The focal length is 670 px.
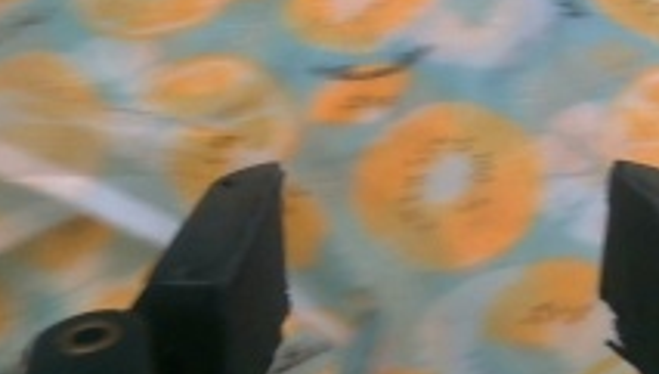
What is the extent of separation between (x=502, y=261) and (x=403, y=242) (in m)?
0.03

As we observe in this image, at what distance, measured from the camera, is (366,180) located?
0.586 feet

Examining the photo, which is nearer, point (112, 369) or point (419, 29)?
point (112, 369)

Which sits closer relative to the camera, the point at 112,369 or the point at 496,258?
the point at 112,369

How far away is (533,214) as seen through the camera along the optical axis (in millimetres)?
167

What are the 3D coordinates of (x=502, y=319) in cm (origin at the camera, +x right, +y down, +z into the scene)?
(4.1, 3.2, 15.7)

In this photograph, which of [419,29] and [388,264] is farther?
[419,29]

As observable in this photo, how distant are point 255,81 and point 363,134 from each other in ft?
0.12

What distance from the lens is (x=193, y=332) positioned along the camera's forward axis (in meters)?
0.07

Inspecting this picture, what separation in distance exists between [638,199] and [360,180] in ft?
0.32

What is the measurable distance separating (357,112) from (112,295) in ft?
0.26

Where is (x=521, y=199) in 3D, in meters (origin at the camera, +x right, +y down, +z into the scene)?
(0.049, 0.003, 0.169)

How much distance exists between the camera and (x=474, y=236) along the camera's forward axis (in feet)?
0.55

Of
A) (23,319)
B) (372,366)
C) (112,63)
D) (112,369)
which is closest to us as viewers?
(112,369)

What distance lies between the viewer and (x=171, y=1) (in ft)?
0.70

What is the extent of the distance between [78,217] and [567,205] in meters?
0.13

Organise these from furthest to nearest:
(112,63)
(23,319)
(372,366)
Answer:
(112,63), (23,319), (372,366)

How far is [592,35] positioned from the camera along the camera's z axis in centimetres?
18.2

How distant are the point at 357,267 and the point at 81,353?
4.17 inches

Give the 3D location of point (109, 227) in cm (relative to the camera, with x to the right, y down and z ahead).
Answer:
(-5.7, 1.1, 18.2)

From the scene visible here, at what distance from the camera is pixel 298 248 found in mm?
174

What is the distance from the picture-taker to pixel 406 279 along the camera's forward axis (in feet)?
0.54

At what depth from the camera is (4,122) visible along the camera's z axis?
19.6 cm
